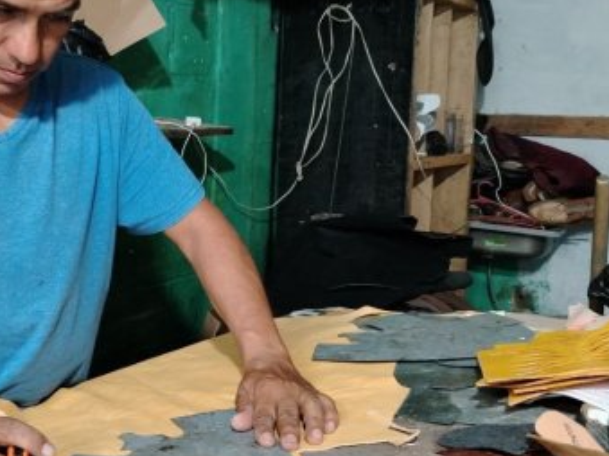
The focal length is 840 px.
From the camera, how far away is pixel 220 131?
2500 millimetres

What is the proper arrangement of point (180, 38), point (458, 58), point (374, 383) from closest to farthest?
point (374, 383)
point (180, 38)
point (458, 58)

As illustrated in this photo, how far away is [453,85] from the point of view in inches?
157

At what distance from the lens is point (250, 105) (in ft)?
10.3

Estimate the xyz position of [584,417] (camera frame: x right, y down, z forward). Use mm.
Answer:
(346, 235, 1101)

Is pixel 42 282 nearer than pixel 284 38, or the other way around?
pixel 42 282

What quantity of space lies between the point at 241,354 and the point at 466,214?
2745mm

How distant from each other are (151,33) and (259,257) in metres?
1.19

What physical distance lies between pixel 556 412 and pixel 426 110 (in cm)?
254

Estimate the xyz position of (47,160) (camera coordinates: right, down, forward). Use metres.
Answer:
(-0.37, -0.10, 1.17)

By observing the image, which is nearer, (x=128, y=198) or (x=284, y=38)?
(x=128, y=198)

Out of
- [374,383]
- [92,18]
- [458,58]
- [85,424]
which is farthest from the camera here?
[458,58]

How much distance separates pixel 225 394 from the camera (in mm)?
1201

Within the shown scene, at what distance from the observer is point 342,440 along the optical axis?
105 centimetres

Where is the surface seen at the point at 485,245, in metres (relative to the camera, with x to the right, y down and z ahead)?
(0.87, 0.08, 4.20)

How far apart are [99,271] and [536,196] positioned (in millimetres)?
3254

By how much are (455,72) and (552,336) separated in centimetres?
280

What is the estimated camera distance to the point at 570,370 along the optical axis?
114 cm

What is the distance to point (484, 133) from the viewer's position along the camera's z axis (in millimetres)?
4517

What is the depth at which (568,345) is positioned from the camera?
4.20ft

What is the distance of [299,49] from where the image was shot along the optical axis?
326 cm

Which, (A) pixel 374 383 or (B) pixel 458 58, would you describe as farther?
(B) pixel 458 58

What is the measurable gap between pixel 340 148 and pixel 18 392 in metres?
2.25
